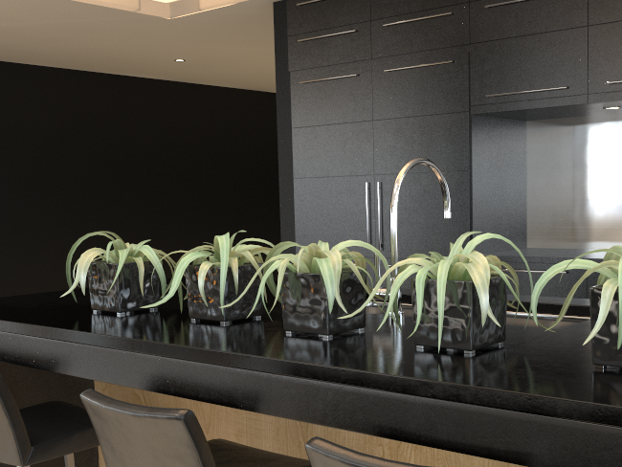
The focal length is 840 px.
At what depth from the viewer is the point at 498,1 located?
4.76m

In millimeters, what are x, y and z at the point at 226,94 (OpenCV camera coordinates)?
(-1001, -1650, 10273)

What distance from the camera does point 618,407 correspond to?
3.98ft

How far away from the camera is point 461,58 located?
4.94m

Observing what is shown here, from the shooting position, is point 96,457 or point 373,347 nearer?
point 373,347

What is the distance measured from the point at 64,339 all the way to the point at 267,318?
522mm

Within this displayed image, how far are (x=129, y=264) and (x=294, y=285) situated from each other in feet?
2.24

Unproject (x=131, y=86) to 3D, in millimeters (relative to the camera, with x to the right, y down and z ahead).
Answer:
(-1908, -1559, 9272)

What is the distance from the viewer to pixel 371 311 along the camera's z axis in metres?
2.84

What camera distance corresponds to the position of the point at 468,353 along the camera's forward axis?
167cm

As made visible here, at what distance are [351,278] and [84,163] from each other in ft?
24.0

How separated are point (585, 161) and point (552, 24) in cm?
100

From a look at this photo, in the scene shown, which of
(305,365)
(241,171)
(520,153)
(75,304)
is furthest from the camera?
(241,171)

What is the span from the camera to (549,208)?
5339 mm

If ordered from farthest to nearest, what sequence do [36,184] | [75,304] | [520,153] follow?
[36,184], [520,153], [75,304]

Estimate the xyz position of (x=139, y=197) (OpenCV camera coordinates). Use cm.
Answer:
(-186, -38, 933)

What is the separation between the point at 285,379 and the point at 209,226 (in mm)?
8486

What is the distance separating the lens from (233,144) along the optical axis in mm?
10366

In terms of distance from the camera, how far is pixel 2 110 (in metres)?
8.19

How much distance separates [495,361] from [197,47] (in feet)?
21.3

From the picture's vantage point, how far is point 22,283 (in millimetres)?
8315

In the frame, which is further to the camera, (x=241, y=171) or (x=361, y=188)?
(x=241, y=171)

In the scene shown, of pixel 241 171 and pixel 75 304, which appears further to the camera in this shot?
pixel 241 171
